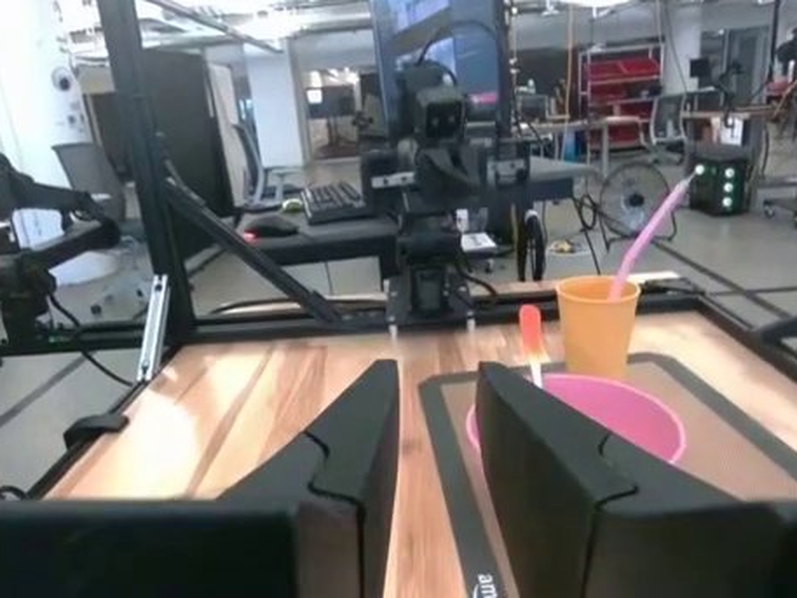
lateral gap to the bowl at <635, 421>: 18 cm right
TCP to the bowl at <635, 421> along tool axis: 28 cm
